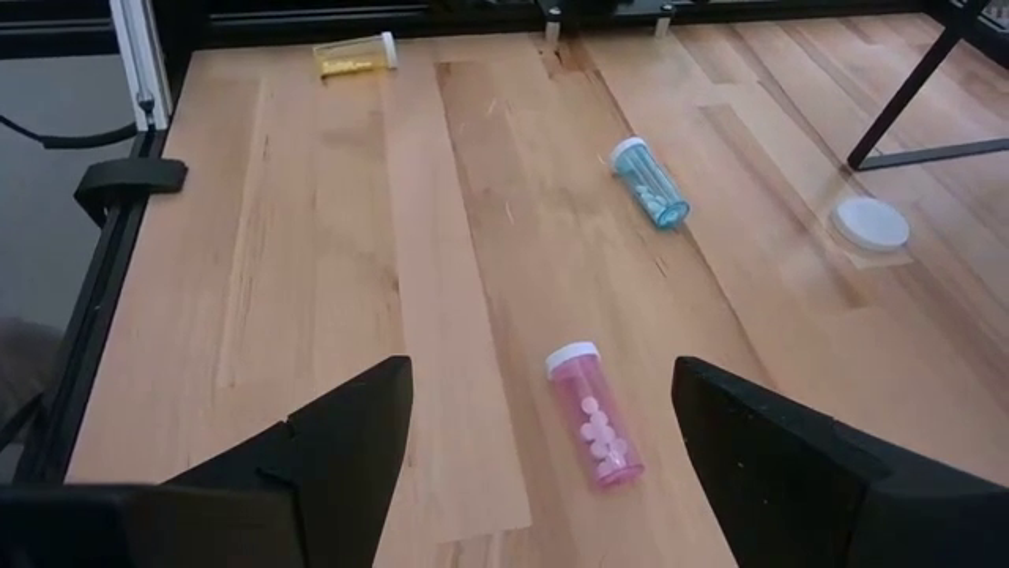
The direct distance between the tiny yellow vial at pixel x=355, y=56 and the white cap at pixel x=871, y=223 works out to 40.1 cm.
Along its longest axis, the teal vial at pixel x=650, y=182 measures 6.7 cm.
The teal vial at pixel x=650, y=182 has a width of 2.6 cm.
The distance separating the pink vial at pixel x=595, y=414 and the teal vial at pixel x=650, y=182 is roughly 16.5 cm.
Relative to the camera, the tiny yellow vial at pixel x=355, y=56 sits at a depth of 42.0 cm.
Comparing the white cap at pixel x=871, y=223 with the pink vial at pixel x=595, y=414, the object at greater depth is the white cap.
